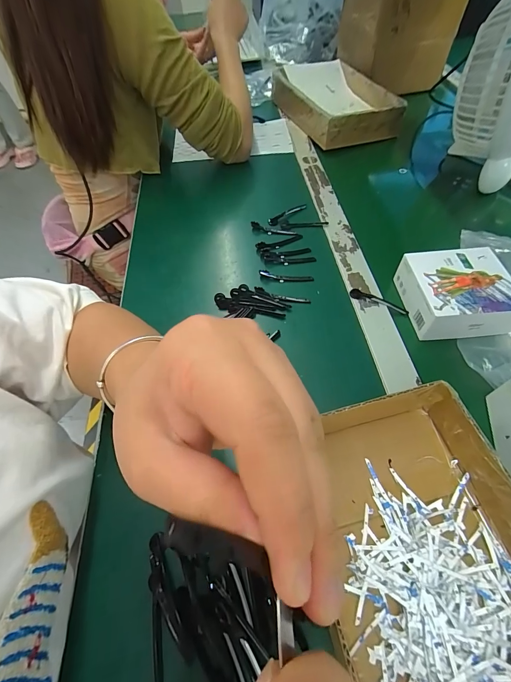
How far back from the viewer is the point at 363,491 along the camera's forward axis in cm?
27.0

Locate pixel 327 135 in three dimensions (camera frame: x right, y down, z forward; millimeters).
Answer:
(137, -390, 591)

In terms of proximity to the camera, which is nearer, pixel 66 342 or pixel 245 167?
pixel 66 342

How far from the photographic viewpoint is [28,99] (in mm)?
483

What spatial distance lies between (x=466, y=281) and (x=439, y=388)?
162mm

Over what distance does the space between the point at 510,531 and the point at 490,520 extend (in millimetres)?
14

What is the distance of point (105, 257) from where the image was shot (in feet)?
2.27

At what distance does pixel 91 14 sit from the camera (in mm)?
431

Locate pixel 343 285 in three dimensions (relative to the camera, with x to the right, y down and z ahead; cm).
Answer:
(11.6, -7.2, 40.8)

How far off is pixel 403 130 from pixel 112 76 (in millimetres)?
551

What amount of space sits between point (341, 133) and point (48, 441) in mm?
669

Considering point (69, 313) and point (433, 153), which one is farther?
point (433, 153)

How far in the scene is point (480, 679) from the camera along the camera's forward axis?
0.19 metres

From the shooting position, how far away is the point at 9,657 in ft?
0.56

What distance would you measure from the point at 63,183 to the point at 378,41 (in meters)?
0.72

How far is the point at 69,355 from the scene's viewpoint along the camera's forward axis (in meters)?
0.25

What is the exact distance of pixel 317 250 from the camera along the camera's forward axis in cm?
44.9

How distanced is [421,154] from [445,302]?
74.6 cm

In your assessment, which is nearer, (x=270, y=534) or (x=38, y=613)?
(x=270, y=534)

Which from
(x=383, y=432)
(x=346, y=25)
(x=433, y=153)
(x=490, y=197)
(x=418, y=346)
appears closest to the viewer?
(x=383, y=432)

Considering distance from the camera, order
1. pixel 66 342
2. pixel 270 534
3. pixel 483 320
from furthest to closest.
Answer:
pixel 483 320, pixel 66 342, pixel 270 534

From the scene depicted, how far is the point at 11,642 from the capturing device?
17.4 centimetres

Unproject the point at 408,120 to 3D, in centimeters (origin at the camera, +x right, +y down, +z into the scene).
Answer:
(31.7, -45.7, 64.4)
